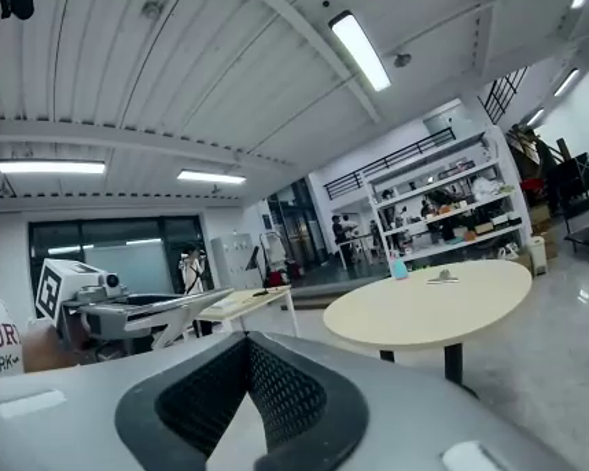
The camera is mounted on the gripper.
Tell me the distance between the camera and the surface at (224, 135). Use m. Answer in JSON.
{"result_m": 2.49}

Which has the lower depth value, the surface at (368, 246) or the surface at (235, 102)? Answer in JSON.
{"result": "surface at (235, 102)"}

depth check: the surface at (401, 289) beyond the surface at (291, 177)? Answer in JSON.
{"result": false}

